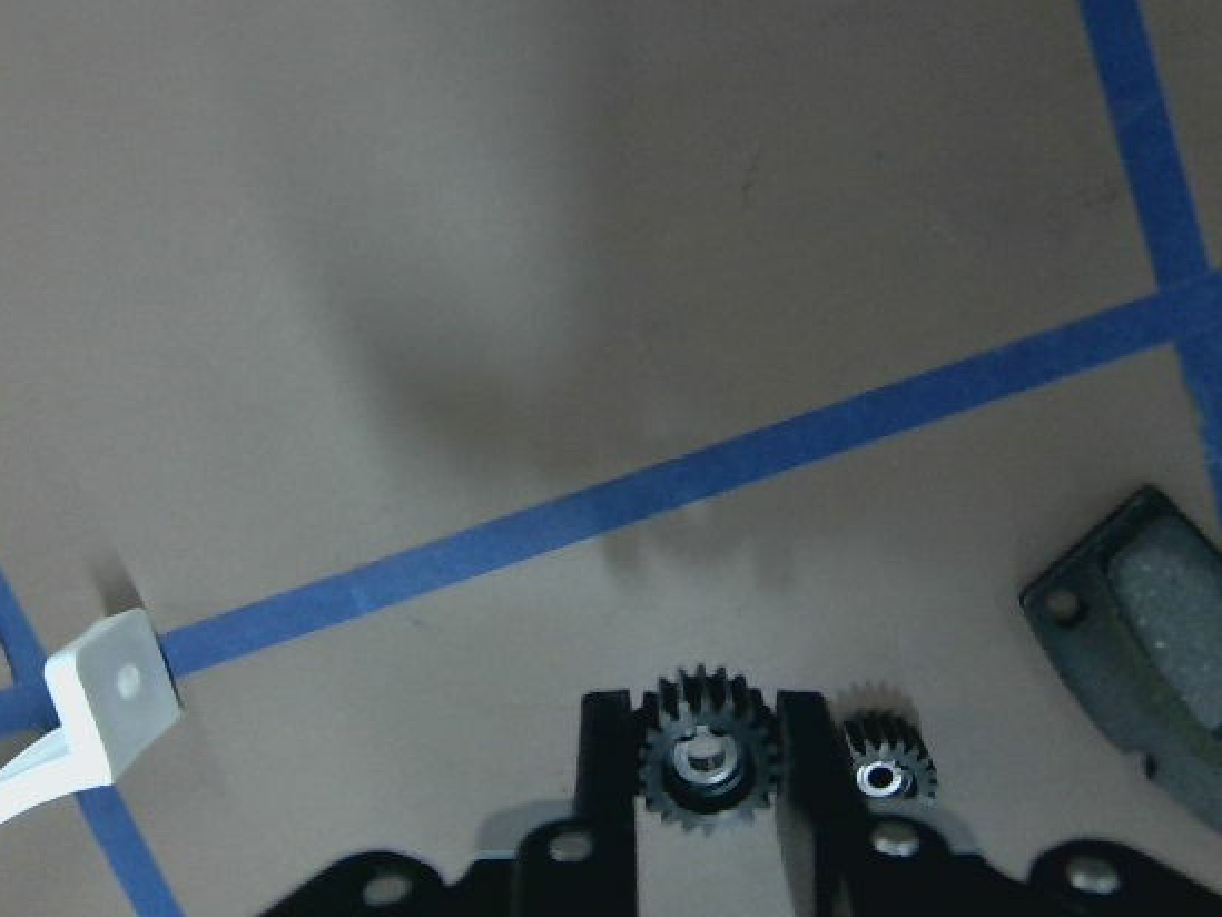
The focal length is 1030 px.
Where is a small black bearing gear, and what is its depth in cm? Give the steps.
Pixel: (708, 771)
Endpoints: (708, 673), (708, 829)
Span in the image = 829 - 673 = 156 px
Actual span ≈ 2.2 cm
Distance = focal length · actual span / span in the image = 1030 · 2.2 / 156 = 14.5 cm
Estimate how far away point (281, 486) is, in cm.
20.5
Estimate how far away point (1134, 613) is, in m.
0.198
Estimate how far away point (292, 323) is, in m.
0.198
